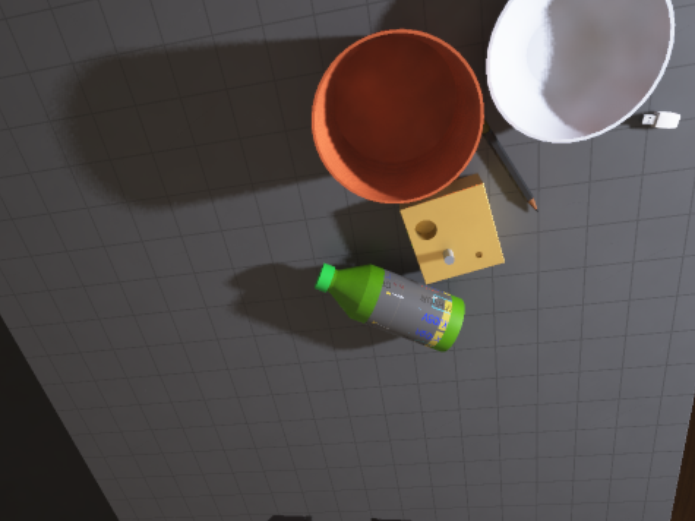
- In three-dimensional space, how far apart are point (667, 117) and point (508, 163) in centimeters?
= 14.4
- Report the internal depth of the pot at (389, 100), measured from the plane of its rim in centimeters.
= 9.3
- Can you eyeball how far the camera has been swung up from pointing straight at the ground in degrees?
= 28
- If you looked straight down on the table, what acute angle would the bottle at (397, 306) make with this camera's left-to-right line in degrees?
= 21
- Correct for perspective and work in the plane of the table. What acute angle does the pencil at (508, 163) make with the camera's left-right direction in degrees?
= 53
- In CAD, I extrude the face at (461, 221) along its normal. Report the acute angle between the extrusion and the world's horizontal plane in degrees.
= 90
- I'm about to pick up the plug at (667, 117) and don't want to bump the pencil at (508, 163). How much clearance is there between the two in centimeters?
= 11.3
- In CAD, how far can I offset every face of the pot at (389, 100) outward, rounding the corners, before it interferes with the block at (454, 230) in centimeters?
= 3.4
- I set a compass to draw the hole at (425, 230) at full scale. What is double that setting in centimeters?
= 2.3
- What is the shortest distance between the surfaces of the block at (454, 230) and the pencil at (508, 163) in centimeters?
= 2.3
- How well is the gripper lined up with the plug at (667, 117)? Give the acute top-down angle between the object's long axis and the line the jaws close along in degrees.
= 2
